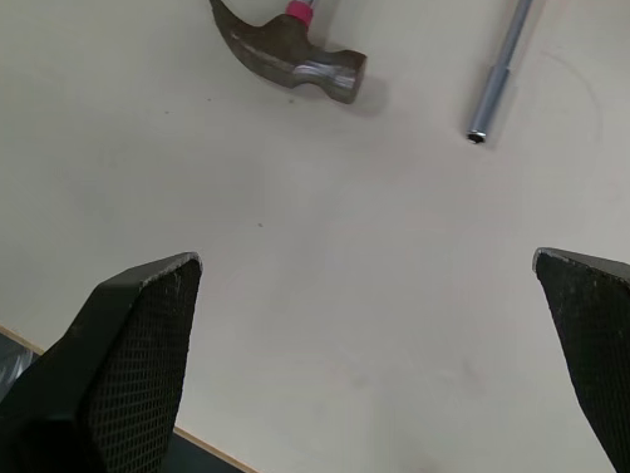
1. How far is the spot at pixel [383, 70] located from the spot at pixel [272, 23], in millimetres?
49 millimetres
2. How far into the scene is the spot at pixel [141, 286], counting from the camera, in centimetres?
7.5 centimetres
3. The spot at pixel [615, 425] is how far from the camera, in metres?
0.075 metres
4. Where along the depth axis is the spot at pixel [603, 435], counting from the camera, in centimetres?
7.9 centimetres
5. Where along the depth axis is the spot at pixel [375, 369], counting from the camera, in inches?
6.6 inches
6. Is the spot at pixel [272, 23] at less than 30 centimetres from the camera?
yes
